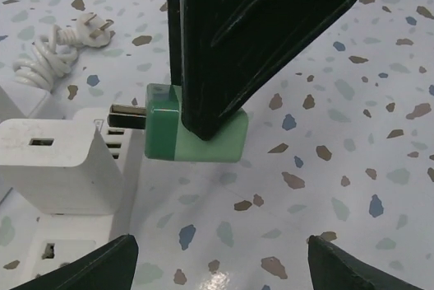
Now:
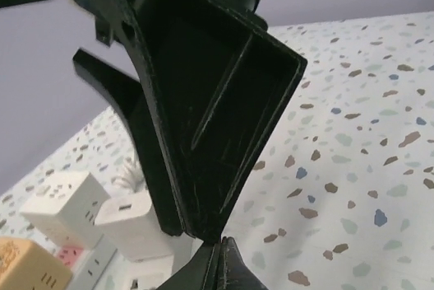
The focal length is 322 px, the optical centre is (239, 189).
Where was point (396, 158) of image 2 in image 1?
[402, 132]
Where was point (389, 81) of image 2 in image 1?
[405, 24]
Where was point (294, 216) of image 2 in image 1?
[275, 181]
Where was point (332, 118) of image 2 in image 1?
[334, 55]
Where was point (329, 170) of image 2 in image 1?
[323, 128]
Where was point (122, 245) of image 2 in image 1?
[30, 193]
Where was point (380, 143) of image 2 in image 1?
[386, 108]
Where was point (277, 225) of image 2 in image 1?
[252, 189]
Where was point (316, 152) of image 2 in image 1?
[309, 97]
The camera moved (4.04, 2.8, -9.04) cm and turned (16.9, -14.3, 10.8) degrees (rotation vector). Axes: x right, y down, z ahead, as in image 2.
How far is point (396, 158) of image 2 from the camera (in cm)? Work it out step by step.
In image 1: (402, 132)
Lens distortion: small
Without the rotation = (402, 132) rotated by (-16.9, 14.3, -10.8) degrees = (507, 184)
Shift in x = 507 - 396 = 111 px
Pixels from centre = 507 - 239 = 268 px
Depth = (focal length · move right - pixels from centre · move ahead) / shift = (322 · 4.04 - 268 · (-9.04)) / 111 = (1300.88 - (-2422.72)) / 111 = 3723.6 / 111 = 33.5 cm
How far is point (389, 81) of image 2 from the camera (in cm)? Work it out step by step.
In image 1: (405, 24)
Lens distortion: small
Without the rotation = (405, 24) rotated by (-16.9, 14.3, -10.8) degrees = (465, 79)
Shift in x = 465 - 389 = 76 px
Pixels from centre = 465 - 239 = 226 px
Depth = (focal length · move right - pixels from centre · move ahead) / shift = (322 · 4.04 - 226 · (-9.04)) / 76 = (1300.88 - (-2043.04)) / 76 = 3343.92 / 76 = 44.0 cm
